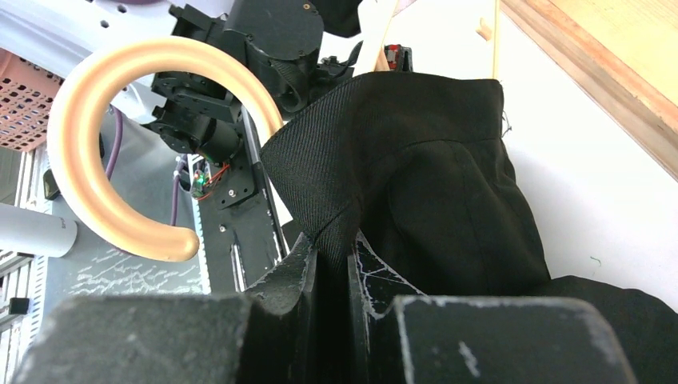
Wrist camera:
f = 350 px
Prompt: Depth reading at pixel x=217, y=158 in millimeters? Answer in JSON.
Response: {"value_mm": 513}

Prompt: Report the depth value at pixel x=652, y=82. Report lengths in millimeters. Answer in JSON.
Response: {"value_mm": 347}

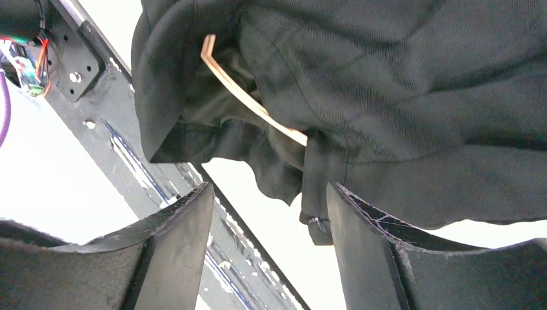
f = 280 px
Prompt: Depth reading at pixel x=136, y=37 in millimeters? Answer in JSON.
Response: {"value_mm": 232}

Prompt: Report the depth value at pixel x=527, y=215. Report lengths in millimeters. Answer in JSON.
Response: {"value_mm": 198}

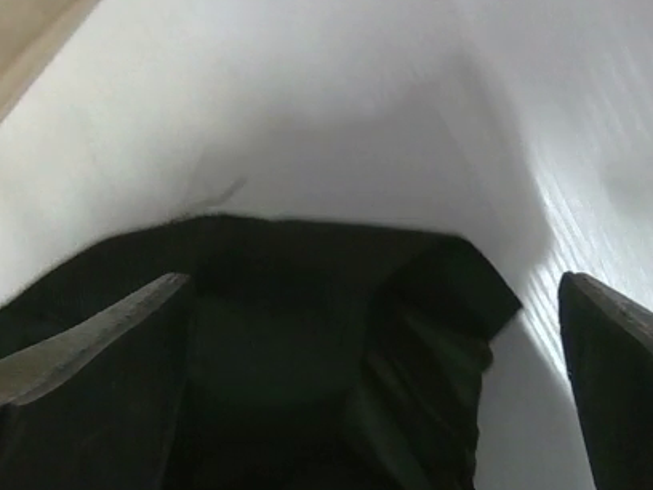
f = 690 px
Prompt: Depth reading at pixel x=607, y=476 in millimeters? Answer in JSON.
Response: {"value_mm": 118}

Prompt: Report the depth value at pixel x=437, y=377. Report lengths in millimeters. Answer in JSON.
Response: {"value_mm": 186}

